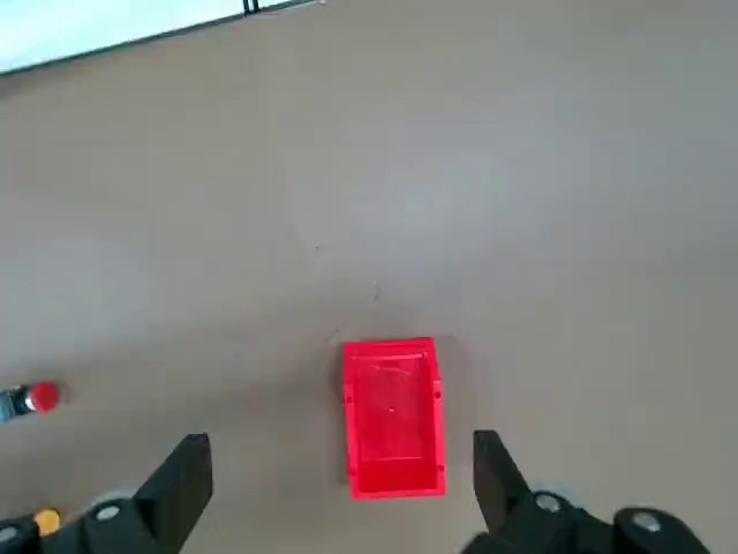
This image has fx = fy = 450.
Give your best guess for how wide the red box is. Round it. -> roughly 11 cm
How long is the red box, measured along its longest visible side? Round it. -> roughly 18 cm
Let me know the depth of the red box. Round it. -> roughly 57 cm
